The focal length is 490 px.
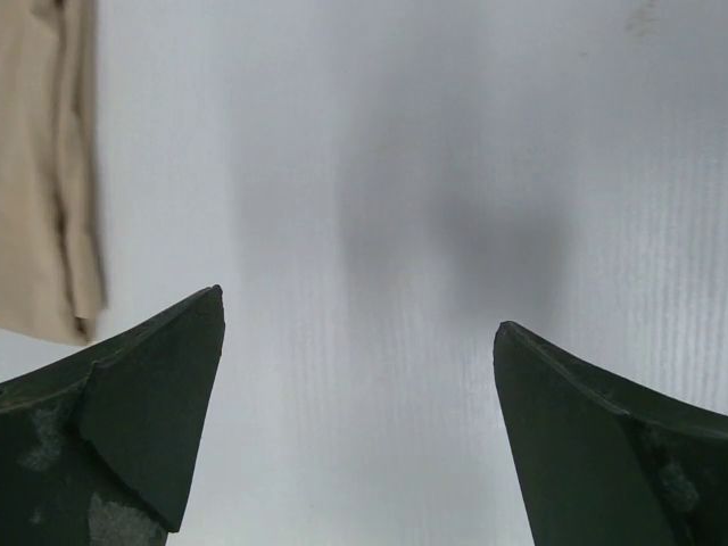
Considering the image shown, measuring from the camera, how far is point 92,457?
80mm

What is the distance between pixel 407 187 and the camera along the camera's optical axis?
21.5 centimetres

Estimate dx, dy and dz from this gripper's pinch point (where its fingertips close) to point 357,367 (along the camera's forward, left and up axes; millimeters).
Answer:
(88, -1, -28)

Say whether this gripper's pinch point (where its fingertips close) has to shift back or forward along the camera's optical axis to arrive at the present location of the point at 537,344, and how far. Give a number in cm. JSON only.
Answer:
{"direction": "back", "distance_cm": 2.9}

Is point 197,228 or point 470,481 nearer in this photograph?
point 470,481

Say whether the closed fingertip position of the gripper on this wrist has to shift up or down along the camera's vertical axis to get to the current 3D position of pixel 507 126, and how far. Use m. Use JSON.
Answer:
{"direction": "up", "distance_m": 0.076}

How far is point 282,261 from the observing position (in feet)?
0.796

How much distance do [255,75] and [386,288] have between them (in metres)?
0.118

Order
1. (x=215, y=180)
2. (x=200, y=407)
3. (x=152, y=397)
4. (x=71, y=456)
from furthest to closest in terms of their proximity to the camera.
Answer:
(x=215, y=180)
(x=200, y=407)
(x=152, y=397)
(x=71, y=456)

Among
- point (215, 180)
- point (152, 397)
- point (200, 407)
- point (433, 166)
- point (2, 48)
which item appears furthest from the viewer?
point (2, 48)

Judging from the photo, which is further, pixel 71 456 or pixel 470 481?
pixel 470 481

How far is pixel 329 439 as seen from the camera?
249 millimetres

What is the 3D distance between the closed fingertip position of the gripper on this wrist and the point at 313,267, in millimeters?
92

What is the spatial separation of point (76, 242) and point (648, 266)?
0.952 feet

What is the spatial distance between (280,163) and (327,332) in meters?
0.085

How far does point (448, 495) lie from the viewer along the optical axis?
23.0cm

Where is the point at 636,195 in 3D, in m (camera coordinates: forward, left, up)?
(0.184, -0.102, 0.029)

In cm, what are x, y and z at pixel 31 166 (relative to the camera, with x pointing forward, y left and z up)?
(27.7, 19.0, 6.1)

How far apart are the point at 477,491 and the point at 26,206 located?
11.53 inches

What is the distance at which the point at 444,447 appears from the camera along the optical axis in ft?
0.747

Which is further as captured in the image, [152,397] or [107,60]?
[107,60]

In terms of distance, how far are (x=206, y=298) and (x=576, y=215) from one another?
14.1 cm

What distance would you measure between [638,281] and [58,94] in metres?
0.303

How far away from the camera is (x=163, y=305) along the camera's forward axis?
274 millimetres

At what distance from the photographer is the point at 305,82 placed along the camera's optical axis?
0.734 feet

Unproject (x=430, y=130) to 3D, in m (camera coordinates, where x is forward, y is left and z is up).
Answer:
(0.207, -0.028, 0.060)

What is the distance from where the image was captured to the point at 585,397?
88 millimetres
